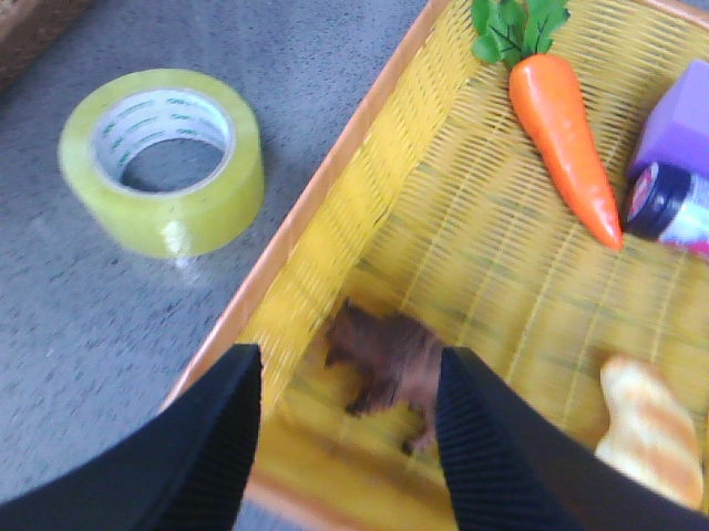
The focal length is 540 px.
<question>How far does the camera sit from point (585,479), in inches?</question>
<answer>3 inches</answer>
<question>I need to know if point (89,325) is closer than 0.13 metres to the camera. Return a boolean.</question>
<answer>False</answer>
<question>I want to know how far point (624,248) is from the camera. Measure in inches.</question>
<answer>14 inches</answer>
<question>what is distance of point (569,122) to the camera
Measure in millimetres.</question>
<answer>349 millimetres</answer>
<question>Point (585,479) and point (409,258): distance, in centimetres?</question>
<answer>27 centimetres</answer>
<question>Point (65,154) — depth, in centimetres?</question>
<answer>31 centimetres</answer>
